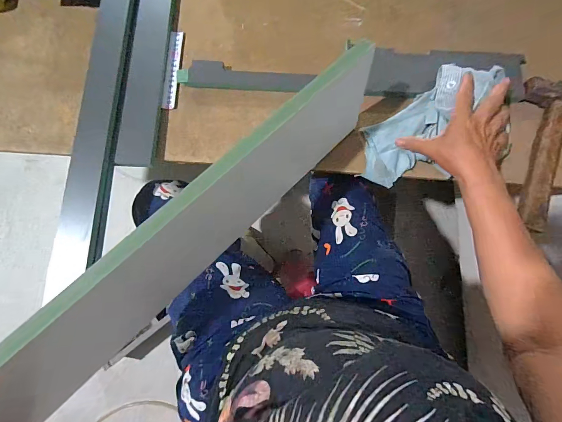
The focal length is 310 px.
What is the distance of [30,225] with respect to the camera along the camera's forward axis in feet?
3.323

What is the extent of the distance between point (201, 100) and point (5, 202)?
88.4 cm

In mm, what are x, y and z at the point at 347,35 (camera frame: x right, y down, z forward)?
(111, -299, 512)

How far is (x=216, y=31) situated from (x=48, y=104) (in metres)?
0.301

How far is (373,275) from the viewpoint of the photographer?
48.6 cm

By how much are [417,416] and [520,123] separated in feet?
1.798

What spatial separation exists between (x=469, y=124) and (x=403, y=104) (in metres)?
0.099

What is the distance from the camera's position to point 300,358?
0.320 metres

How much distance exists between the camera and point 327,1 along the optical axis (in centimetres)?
50.5

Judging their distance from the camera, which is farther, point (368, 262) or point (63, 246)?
point (368, 262)

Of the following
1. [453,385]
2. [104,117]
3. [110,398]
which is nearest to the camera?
[453,385]

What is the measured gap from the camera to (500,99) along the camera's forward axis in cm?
44.1

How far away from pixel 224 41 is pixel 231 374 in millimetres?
492

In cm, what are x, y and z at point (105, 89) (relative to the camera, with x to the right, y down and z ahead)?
(-26.5, -18.5, 43.1)

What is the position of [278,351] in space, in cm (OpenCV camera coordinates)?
(-0.4, 14.4, 33.7)

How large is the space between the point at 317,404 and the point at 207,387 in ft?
0.724

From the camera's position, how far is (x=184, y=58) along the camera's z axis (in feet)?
1.580

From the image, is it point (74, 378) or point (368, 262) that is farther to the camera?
point (368, 262)

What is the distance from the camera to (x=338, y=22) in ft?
1.671

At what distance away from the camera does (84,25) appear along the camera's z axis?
487 millimetres

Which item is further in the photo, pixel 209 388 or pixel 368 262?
pixel 368 262

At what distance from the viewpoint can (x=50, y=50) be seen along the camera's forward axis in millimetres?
472

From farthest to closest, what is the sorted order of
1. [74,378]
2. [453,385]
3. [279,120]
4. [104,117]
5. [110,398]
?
1. [110,398]
2. [104,117]
3. [74,378]
4. [279,120]
5. [453,385]
